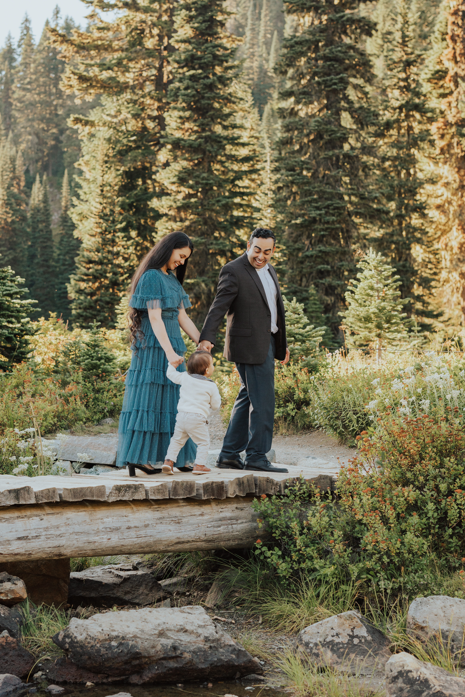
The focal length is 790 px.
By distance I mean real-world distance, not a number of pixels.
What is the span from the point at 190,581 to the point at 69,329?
68.2 ft

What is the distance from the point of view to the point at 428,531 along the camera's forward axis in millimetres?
5801

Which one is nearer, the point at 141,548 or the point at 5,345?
the point at 141,548

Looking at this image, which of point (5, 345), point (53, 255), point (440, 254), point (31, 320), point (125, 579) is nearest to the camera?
point (125, 579)

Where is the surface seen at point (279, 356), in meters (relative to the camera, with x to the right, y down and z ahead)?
(0.39, 0.06, 6.64)

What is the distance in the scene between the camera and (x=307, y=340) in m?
14.8

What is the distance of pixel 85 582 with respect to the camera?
6676mm

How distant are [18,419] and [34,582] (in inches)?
174

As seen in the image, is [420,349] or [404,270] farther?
[404,270]

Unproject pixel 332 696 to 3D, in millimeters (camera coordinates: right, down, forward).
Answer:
(564, 1982, 4715)

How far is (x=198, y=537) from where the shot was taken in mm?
6091

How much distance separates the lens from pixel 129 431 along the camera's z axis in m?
6.29

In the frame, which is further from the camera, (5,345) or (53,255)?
(53,255)

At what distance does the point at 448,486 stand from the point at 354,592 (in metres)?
1.00

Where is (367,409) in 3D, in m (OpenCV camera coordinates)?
(1.30, 0.58, 7.78)

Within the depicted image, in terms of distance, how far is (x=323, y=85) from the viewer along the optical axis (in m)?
21.6

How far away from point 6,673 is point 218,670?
1.38m

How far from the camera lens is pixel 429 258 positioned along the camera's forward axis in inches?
1101

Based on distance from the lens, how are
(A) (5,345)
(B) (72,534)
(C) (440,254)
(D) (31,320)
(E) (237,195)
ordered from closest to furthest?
1. (B) (72,534)
2. (A) (5,345)
3. (D) (31,320)
4. (E) (237,195)
5. (C) (440,254)

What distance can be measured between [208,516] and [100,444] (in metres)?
4.76

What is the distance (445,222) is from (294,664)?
2138 cm

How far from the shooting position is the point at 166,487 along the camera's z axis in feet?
19.0

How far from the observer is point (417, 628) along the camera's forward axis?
5.16 metres
